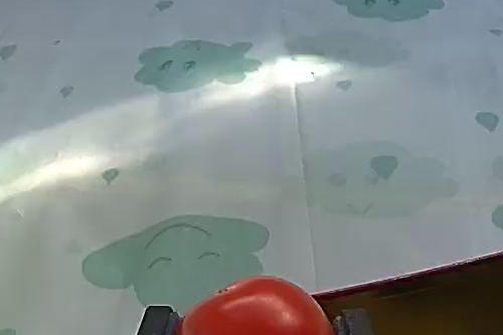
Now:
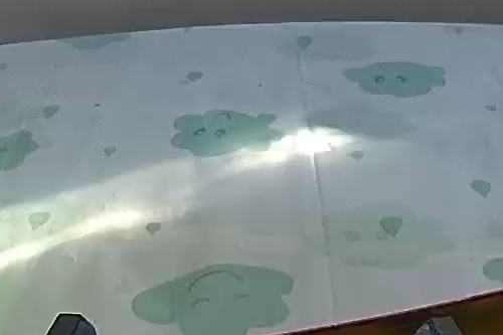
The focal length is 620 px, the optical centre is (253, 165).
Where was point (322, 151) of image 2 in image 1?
[304, 81]
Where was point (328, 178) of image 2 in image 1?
[310, 112]
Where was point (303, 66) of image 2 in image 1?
out of view
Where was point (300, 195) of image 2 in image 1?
[278, 133]
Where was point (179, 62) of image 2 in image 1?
out of view
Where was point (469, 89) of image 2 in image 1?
[470, 12]
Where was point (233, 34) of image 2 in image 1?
out of view
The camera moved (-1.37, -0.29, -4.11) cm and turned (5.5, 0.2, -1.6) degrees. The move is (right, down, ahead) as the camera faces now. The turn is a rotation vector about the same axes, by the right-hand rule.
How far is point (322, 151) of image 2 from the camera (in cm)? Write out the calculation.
In image 1: (304, 81)
Lens distortion: small
Corrected for the turn = (304, 81) rotated by (-5.5, -0.2, 1.6) degrees = (303, 142)
Shift in x = 303 - 322 = -19 px
Pixels from centre = 303 - 253 = 50 px
Depth = (focal length * move right - pixels from centre * move ahead) / shift = (620 * (-1.37) - 50 * (-4.11)) / (-19) = (-849.4 - (-205.5)) / (-19) = -643.9 / (-19) = 33.9 cm
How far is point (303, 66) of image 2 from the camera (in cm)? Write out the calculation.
In image 1: out of view, so can't triangulate
Depth ≈ 41.6 cm
